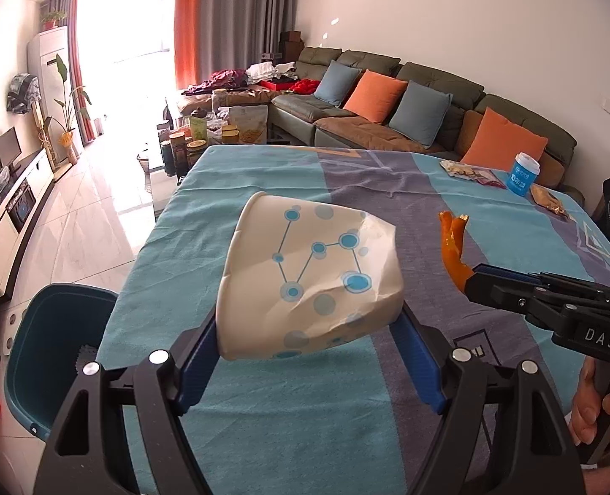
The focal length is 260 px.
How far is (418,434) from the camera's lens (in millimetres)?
121

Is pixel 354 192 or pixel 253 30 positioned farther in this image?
pixel 253 30

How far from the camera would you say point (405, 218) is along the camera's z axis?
284mm

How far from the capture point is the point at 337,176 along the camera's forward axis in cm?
33.5

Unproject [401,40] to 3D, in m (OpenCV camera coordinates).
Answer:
(0.839, -1.793, 1.610)

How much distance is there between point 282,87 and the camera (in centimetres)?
228.8

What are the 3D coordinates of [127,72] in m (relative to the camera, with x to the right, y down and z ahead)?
(-2.623, -2.503, 2.454)

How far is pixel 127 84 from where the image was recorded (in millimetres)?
2582

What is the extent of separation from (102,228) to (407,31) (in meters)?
2.804

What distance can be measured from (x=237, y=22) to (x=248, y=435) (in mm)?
3980

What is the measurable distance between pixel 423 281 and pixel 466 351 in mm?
152

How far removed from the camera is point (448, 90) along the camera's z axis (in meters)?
1.314

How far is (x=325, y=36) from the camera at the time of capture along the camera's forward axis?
2397mm

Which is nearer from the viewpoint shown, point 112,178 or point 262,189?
point 262,189

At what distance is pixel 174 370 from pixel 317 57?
120.86 inches

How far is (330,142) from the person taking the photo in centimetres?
162.2

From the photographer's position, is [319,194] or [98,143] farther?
[98,143]

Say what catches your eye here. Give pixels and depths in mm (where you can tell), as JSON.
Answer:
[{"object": "worktop", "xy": [264, 427], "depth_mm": 123}, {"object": "lidded cup", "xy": [524, 174], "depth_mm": 354}, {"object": "bin", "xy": [49, 356]}, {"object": "crumpled paper cup", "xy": [311, 284], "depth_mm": 100}, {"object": "sofa", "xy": [437, 84], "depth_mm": 1378}]
